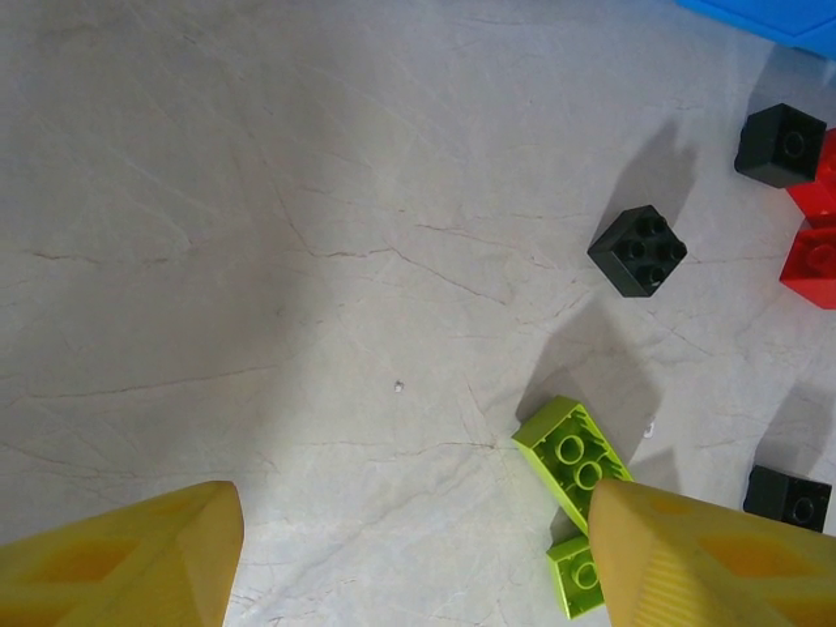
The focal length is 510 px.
Prompt: If a gradient fades the image to black at its bottom edge, which of the lime-green brick at pixel (562, 443) or the black cube at pixel (781, 140) would be dimmed more?
(A) the lime-green brick
(B) the black cube
Response: (A)

Prompt: If the lime-green brick at pixel (562, 443) were nudged slightly to the left in the image, would the gap between it and the black cube at pixel (781, 140) in the photo shrink?
(A) no
(B) yes
Response: (A)

Prompt: If rows were numbered upward starting from the bottom edge, which of the lime-green brick at pixel (562, 443) or the red lego at pixel (807, 273) would be in a higher-numbered row?
(A) the red lego
(B) the lime-green brick
Response: (A)

Prompt: Suppose the black cube at pixel (781, 140) gets packed so it sits right over the lime-green brick at pixel (562, 443). In the photo, does the black cube at pixel (781, 140) move right or left?
(A) right
(B) left
Response: (B)

Prompt: Looking at a transparency of this image from its reverse side, is the red lego at pixel (807, 273) to the right or left?
(A) right
(B) left
Response: (B)

